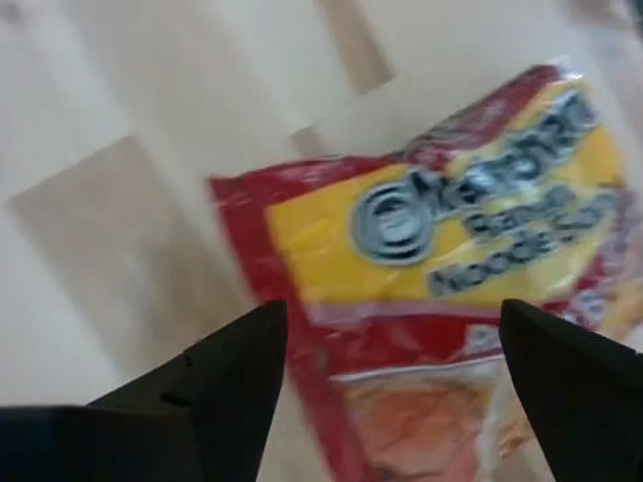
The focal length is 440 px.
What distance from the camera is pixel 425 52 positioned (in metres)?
0.147

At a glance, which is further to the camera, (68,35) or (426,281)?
(68,35)

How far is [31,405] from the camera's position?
0.471ft

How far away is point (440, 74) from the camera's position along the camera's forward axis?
0.147 meters

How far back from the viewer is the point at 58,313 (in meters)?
0.144

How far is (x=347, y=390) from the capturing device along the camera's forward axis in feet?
0.367

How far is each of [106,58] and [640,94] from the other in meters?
0.186

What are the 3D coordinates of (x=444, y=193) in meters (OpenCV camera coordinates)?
(0.031, -0.012, 0.106)

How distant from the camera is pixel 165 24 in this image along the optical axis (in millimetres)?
143

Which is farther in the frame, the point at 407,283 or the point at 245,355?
the point at 407,283

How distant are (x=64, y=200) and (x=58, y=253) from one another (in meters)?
0.017

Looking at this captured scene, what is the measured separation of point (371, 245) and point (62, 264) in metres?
0.102

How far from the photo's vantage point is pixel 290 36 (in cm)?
14.5

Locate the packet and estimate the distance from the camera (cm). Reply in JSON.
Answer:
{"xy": [460, 289], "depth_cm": 10.8}

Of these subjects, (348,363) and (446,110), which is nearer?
(348,363)

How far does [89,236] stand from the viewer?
14.4 cm

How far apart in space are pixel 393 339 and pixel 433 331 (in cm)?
1.1

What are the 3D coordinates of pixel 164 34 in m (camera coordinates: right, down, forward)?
(-0.050, -0.066, 0.143)
